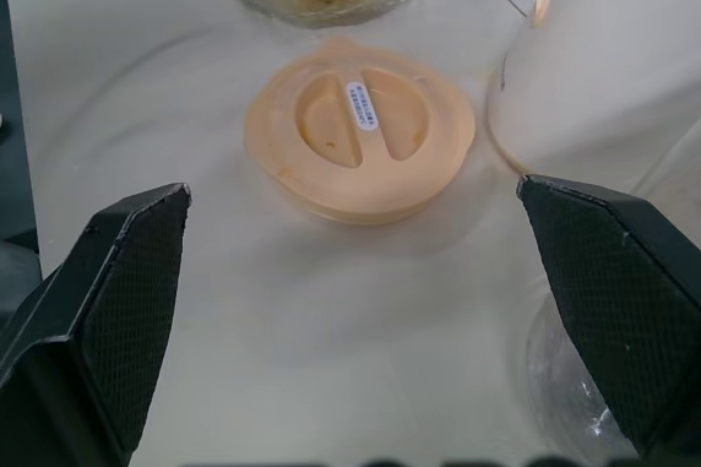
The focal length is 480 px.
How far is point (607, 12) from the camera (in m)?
0.218
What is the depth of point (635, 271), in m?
0.066
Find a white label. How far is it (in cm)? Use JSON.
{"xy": [362, 104], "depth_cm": 29.3}
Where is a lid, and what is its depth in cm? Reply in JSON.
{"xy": [362, 131], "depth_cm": 28.2}
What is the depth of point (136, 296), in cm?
7.1
